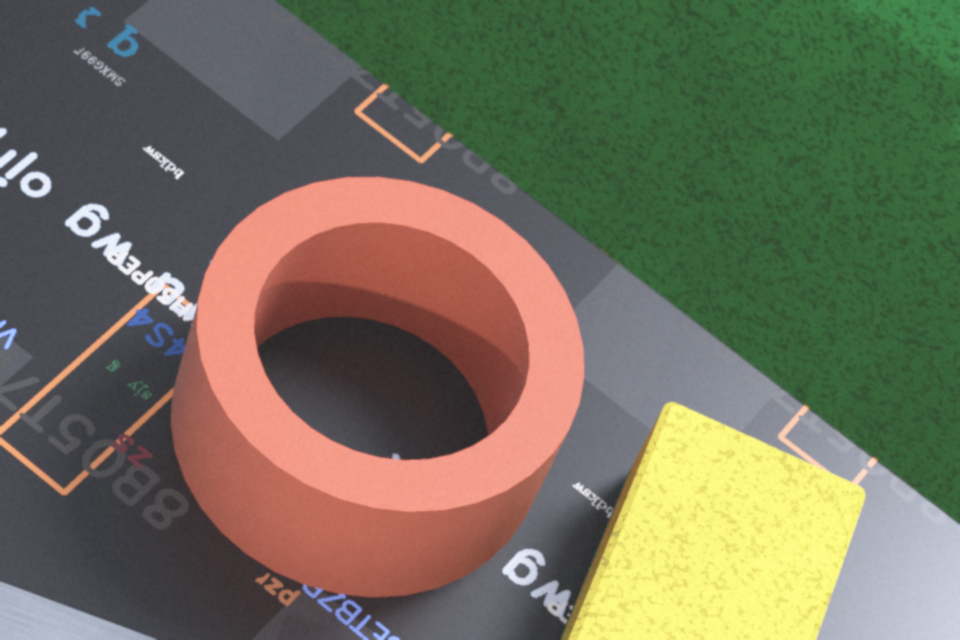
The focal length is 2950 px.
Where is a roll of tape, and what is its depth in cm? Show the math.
Position in the image: (419, 290)
Edges: (322, 589), (433, 188)
Size in pixels = sqrt((433 - 322)^2 + (589 - 188)^2) = 416 px
Physical size: about 11.6 cm
Distance from the camera = focal length * physical size / size in pixels = 2950 * 11.6 / 416 = 82.3 cm
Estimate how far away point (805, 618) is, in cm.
78.7
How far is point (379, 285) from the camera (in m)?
0.84
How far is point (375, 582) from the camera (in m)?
0.80
